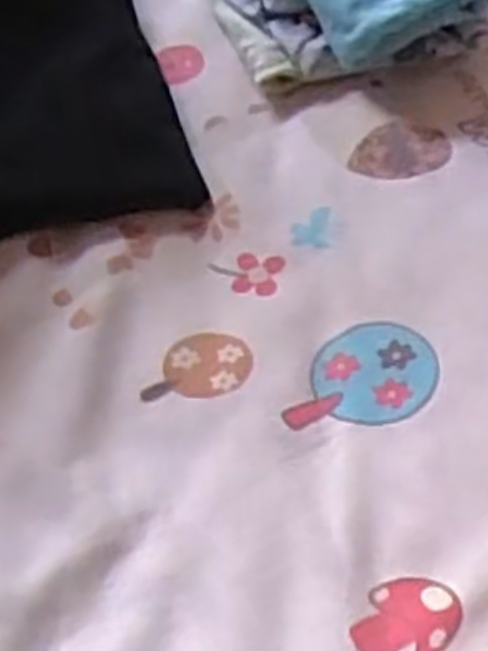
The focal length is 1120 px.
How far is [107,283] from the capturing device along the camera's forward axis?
522 mm

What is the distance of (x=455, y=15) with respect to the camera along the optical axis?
58.6cm

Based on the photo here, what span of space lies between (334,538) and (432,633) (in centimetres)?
5.5

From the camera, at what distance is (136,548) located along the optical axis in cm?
45.1

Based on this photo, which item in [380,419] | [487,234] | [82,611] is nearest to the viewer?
[82,611]

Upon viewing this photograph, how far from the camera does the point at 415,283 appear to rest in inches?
20.32

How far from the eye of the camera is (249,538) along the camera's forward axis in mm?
453

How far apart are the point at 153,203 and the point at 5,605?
20.8 cm

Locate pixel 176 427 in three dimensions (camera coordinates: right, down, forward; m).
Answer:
(-0.029, 0.044, 0.483)

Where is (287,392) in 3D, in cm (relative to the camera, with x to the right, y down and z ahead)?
(2.0, 3.0, 49.2)

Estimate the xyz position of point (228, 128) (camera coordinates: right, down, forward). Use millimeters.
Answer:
(-8, -101, 578)

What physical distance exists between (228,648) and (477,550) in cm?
10.7

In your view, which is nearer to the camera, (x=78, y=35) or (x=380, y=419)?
(x=380, y=419)

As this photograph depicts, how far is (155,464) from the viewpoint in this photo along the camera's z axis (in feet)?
1.548

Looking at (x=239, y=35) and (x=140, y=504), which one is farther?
(x=239, y=35)

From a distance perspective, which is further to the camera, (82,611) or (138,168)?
(138,168)

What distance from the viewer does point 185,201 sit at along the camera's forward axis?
0.550 meters

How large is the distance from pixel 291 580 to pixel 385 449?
70mm

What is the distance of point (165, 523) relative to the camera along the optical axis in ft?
1.499

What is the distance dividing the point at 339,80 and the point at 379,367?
17.2cm

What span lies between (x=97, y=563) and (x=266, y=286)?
155 mm

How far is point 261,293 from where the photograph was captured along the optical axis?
1.719ft

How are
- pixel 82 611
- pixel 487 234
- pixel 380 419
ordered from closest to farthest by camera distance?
pixel 82 611 → pixel 380 419 → pixel 487 234
